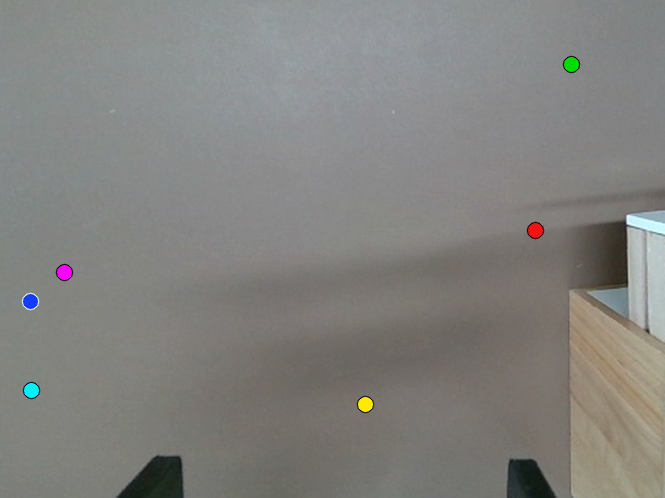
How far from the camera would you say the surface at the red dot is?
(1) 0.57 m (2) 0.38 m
(1)
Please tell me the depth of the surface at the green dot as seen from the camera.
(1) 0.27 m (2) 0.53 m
(2)
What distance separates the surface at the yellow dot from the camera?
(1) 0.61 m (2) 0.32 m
(1)
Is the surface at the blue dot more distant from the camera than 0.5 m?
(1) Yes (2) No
(1)
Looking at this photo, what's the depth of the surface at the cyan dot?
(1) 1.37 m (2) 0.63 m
(2)
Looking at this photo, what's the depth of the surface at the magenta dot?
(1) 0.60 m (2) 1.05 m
(1)
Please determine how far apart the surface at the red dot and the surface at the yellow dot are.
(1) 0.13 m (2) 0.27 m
(2)
